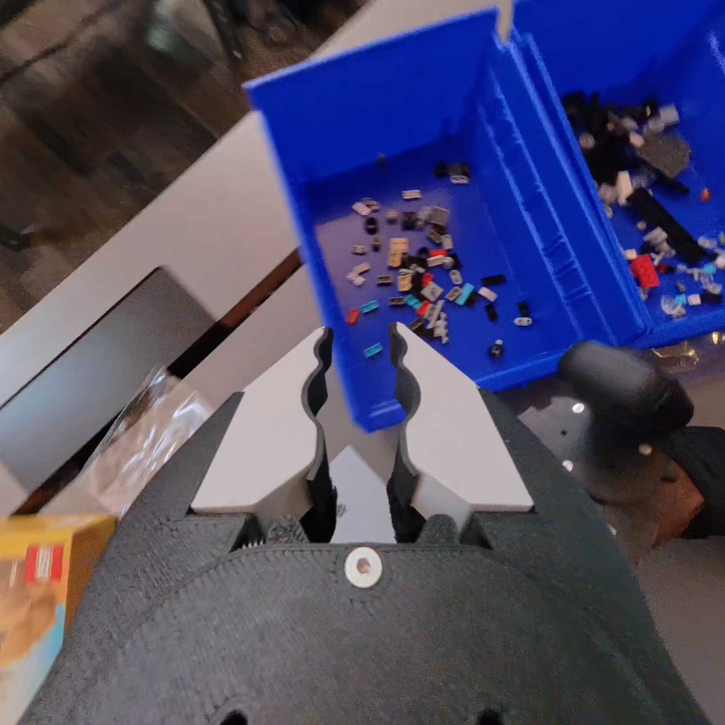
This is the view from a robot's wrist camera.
camera-to-point at (113, 232) distance: 1.189 m.
the point at (565, 157) distance to camera: 0.225 m.
front-most of the point at (288, 2), the point at (306, 153): The point at (306, 153).
the point at (366, 165) z distance from camera: 0.340 m.
the point at (287, 491) vs the point at (28, 277) farther: The point at (28, 277).
